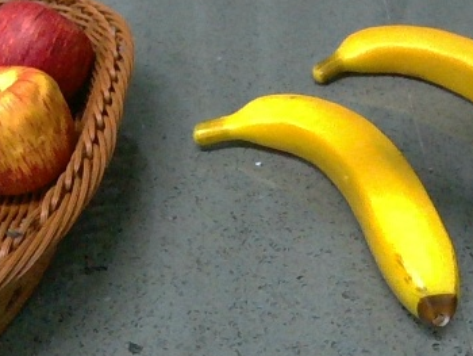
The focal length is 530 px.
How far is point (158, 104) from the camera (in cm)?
40.9
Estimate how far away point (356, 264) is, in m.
0.281
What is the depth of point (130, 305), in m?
0.263
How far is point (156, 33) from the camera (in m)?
0.514
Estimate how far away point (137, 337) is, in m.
0.248
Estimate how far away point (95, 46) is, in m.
0.366
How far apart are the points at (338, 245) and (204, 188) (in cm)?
8.9
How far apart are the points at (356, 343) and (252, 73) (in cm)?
25.1
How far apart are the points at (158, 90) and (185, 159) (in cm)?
9.3
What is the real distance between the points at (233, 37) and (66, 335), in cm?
32.0
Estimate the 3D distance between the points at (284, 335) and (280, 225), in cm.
6.9
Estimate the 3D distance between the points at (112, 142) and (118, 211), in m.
0.069
